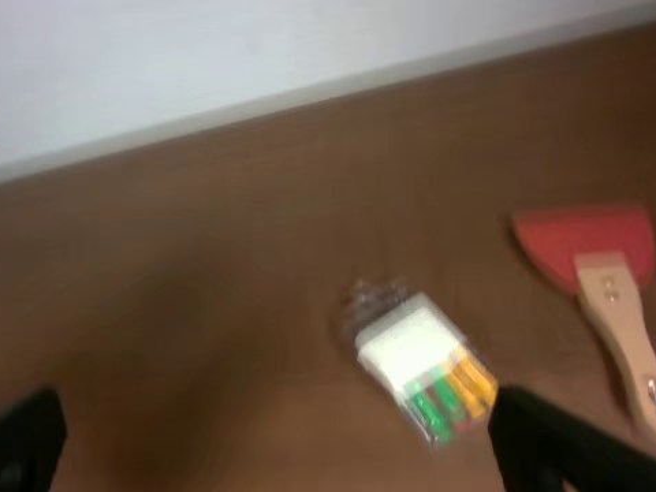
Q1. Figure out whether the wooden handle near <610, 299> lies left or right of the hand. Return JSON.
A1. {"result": "right"}

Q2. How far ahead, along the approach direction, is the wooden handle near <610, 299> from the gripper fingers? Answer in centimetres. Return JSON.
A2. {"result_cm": 20.4}

